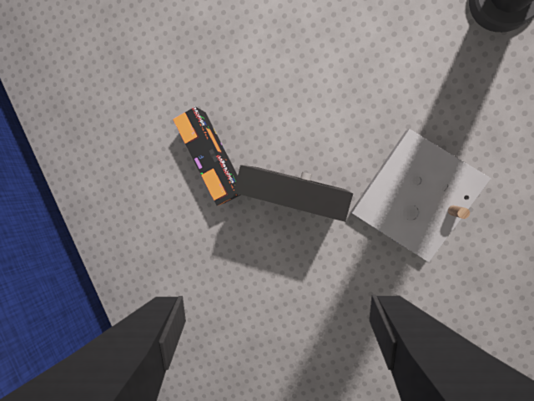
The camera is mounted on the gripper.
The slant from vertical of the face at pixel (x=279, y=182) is 90 deg.
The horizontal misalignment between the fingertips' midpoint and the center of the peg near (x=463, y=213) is 20 centimeters.
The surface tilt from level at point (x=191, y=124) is 0 deg.
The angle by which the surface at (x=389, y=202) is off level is 0 deg.
